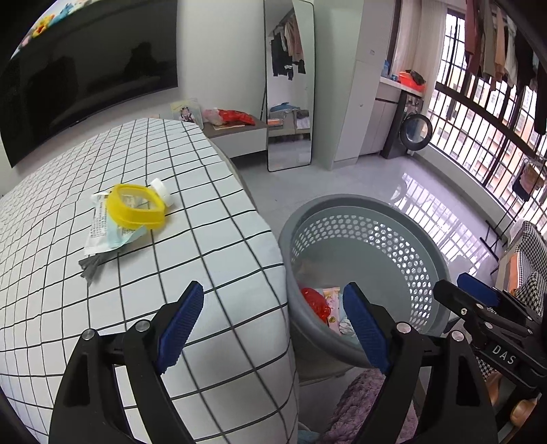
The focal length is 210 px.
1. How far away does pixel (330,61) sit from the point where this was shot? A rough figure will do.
114 cm
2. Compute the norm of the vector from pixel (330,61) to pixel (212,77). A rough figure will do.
85 cm
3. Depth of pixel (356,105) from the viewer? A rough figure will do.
131 cm
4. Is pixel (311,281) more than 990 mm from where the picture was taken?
no
